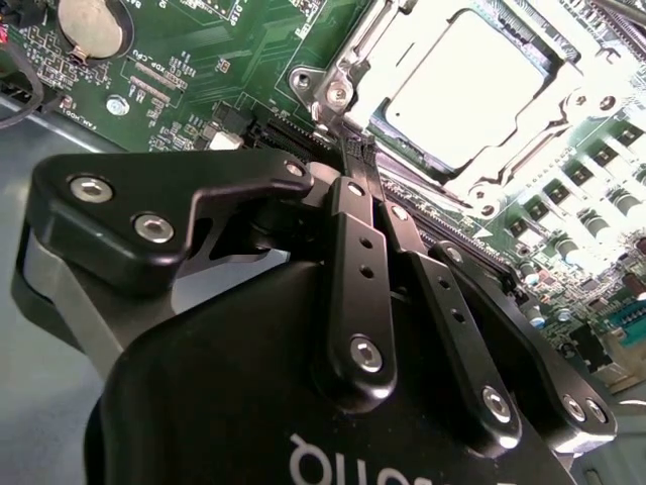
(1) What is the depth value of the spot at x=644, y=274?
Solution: 191 millimetres
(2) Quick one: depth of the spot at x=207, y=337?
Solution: 67 millimetres
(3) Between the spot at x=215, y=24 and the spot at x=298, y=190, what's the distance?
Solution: 67 millimetres
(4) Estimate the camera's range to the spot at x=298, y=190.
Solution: 112 millimetres
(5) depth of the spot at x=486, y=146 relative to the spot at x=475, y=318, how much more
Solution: 35 millimetres
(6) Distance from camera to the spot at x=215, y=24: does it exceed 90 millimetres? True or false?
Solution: True
